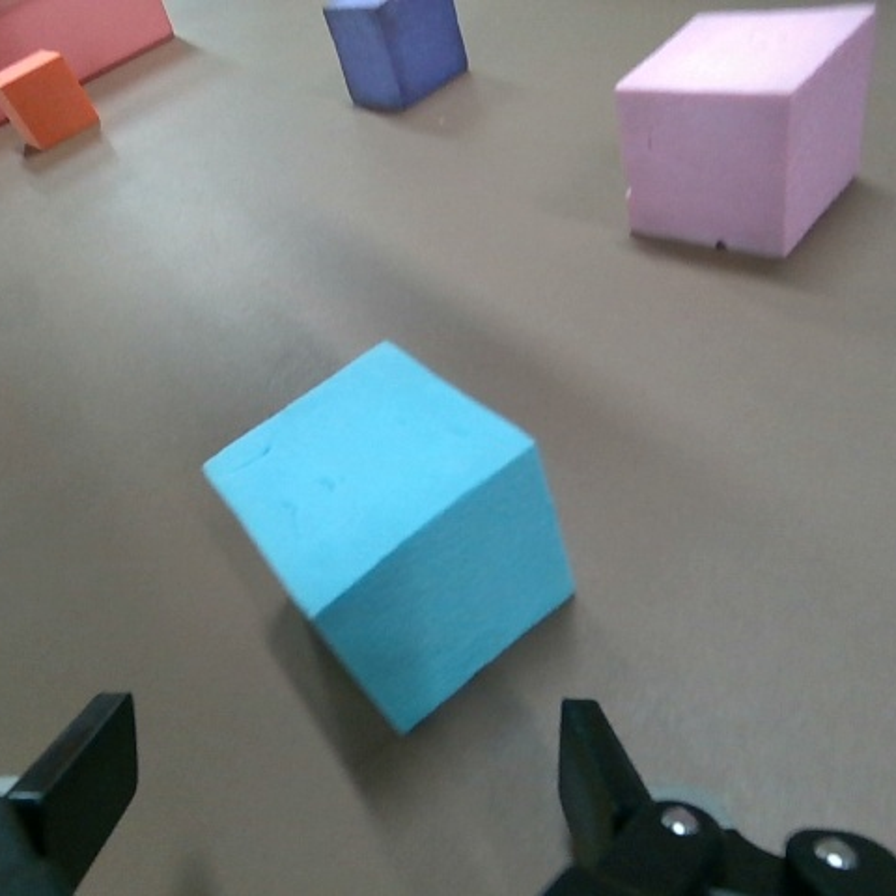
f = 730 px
Which of the orange cube at pixel (x=38, y=92) and the blue block at pixel (x=400, y=47) is the camera farther from? -> the orange cube
How far should the jaws open to grab the orange cube at pixel (x=38, y=92)? -> approximately 7.3 centimeters
